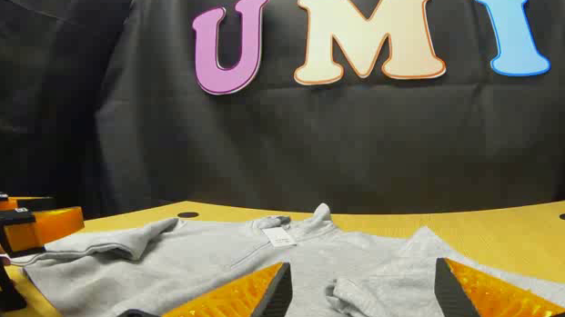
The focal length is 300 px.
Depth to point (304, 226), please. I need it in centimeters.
52.4
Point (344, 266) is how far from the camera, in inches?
13.7
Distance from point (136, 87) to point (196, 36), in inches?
12.8
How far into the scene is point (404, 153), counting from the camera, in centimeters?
62.8
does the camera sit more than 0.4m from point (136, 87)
yes
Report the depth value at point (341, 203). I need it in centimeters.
69.6
